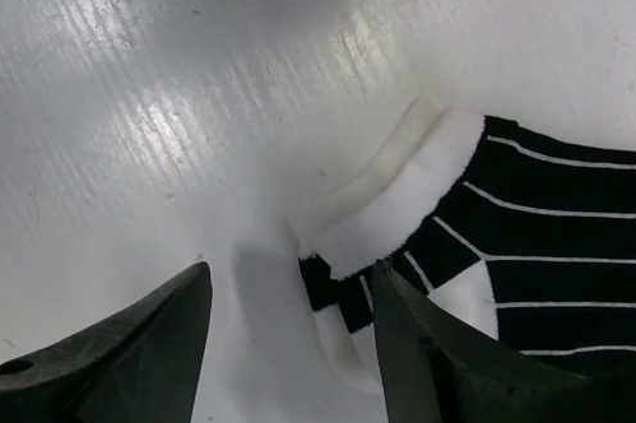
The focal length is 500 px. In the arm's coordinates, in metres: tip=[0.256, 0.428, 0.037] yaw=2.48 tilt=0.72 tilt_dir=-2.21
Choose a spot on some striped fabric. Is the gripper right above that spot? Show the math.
Striped fabric: at (586, 236)
Going straight down, the gripper lands at: (294, 257)
Offset right in the image ≈ 0.095 m
Offset up in the image ≈ 0.010 m
Image right, in the arm's axes = (cos(yaw), sin(yaw)) = (cos(2.48), sin(2.48)) = (-0.789, 0.614)
Image up, in the arm's axes = (-sin(yaw), cos(yaw)) = (-0.614, -0.789)
Move = offset right * image right + offset up * image up = 0.095 * (-0.789, 0.614) + 0.010 * (-0.614, -0.789) = (-0.081, 0.050) m
Target = tip + move = (0.256, 0.428) + (-0.081, 0.050) = (0.175, 0.478) m
Distance to move = sqrt((-0.081)^2 + 0.050^2) = 0.095 m
Lined up (within 0.02 m)? 0.095 >= 0.02, so no
